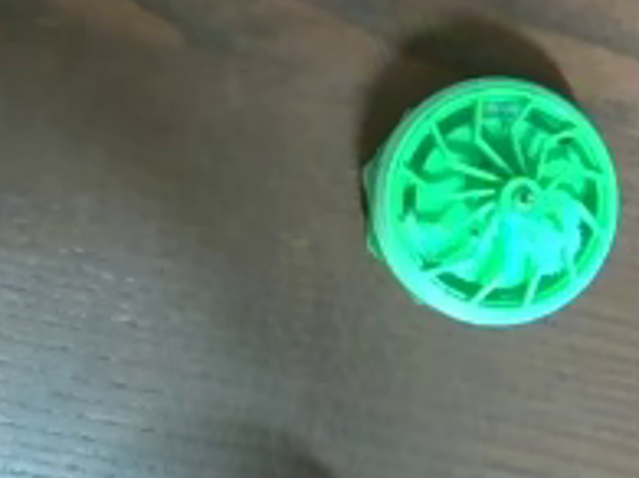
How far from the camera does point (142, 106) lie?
9.44 inches

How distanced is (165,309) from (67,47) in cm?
6.4

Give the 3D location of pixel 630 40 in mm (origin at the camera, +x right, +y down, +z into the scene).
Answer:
(72, -47, 262)

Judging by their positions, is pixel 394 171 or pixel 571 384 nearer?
pixel 394 171

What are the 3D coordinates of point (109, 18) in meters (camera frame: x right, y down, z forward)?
(-0.048, -0.050, 0.238)

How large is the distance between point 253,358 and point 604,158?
0.287ft

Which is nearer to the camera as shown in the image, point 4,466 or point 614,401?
point 4,466

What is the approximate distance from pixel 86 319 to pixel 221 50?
0.225 ft

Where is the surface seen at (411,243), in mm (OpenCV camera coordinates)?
(18, 1, 227)

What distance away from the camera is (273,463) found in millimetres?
246

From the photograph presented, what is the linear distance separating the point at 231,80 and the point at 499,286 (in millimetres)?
75

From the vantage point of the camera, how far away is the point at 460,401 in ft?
0.84

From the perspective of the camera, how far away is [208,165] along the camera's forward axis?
243mm

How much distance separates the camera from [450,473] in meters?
0.25

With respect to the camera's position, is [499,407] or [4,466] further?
[499,407]

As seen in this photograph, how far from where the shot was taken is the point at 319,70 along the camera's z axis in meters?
0.25

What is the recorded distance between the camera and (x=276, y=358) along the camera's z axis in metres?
0.25

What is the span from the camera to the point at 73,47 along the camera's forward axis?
23.6cm

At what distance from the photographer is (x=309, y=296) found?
247 millimetres

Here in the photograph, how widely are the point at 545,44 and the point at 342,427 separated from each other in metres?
0.10

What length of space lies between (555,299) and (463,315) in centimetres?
1.9
